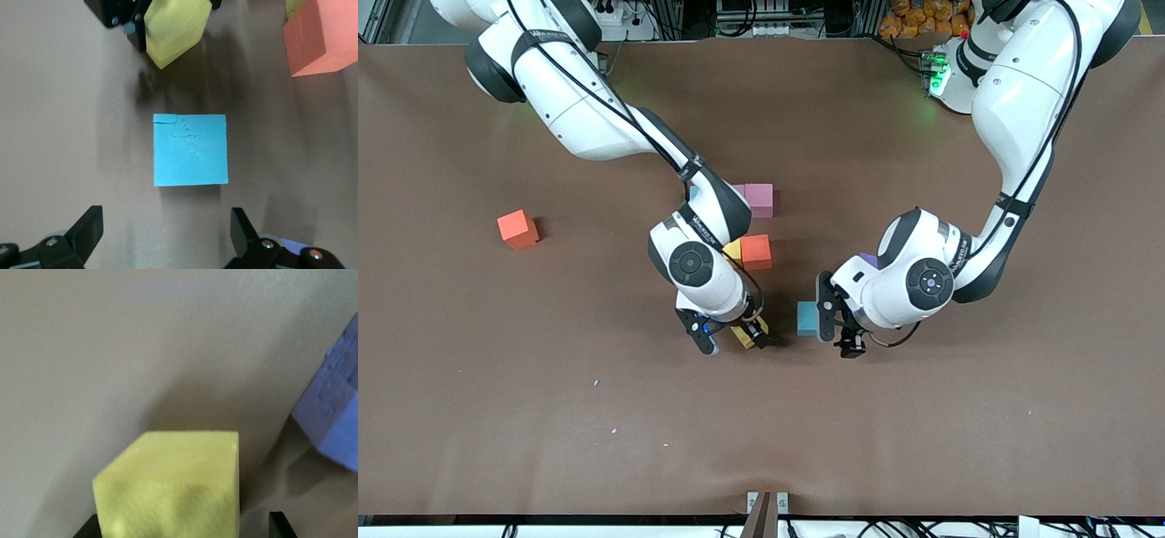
The arm's lateral step to align the jaws with the yellow block at (168, 508) is 0.005 m left.
